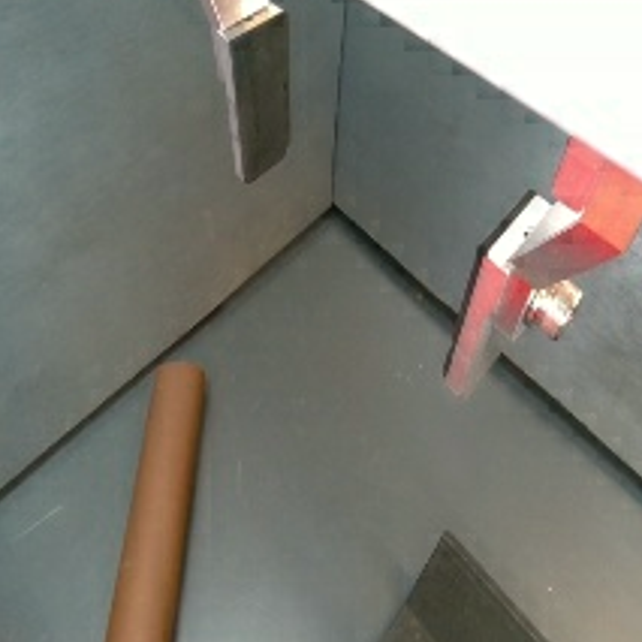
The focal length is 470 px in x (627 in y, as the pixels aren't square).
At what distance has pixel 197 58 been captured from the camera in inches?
13.72

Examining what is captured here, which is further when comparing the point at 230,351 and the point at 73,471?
the point at 230,351

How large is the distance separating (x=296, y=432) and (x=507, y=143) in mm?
216

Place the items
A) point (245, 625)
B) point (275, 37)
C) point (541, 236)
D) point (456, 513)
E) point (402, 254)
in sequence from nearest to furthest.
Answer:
point (541, 236), point (275, 37), point (245, 625), point (456, 513), point (402, 254)

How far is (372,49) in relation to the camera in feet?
1.315

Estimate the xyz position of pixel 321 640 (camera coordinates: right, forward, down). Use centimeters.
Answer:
(0.0, 25.4, 13.2)

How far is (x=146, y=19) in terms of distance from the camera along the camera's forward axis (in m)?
0.329

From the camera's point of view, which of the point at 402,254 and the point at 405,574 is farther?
the point at 402,254

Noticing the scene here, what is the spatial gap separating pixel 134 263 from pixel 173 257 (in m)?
0.027

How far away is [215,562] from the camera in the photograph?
0.275 m

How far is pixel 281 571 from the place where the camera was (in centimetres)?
27.2

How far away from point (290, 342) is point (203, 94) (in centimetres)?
15.1

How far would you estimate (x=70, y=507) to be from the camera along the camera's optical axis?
0.952 ft

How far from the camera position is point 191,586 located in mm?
268

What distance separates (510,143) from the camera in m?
0.341

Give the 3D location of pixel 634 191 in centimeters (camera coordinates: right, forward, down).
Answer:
(5.6, 8.4, -1.7)

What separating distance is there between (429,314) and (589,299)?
10.9 cm

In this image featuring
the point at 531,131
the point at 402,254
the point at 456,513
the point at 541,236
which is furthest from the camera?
the point at 402,254

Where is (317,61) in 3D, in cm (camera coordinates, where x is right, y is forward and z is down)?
(-0.3, 40.1, -16.3)

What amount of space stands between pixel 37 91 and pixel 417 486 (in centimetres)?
30.3

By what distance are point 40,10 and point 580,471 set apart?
407 mm

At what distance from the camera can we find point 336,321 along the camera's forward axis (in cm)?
36.3

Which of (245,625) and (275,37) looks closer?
(275,37)
